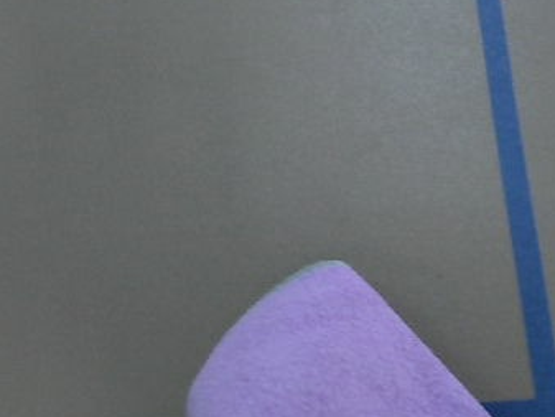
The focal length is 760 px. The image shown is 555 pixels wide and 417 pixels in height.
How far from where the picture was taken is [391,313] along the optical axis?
268mm

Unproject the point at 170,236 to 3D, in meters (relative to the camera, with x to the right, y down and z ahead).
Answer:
(-0.042, 0.011, 0.300)

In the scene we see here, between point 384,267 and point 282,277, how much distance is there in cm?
3.9

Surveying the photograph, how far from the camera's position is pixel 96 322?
293 mm

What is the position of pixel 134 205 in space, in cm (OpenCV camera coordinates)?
(-5.7, -0.1, 30.5)

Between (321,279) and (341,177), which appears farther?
(341,177)

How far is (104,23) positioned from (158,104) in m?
0.046

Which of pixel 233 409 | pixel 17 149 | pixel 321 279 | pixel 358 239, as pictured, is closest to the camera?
pixel 233 409

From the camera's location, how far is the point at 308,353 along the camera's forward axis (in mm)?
238

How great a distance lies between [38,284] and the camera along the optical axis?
11.80 inches

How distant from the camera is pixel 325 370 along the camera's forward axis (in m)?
0.235

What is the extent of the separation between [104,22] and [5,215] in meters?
0.092

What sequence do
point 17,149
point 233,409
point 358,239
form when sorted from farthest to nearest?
point 17,149 > point 358,239 > point 233,409

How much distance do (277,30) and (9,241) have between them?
0.456ft

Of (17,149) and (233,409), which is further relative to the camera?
(17,149)

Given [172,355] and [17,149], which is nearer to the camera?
[172,355]

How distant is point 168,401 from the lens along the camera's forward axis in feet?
0.927

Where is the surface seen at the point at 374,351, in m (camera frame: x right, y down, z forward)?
(0.032, 0.047, 0.250)

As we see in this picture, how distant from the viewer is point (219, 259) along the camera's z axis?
29.6 centimetres

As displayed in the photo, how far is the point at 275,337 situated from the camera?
24.2 centimetres

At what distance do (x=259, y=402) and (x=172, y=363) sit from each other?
0.073 m

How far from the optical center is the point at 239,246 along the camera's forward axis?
0.974 feet

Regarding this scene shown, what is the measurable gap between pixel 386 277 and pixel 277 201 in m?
0.052
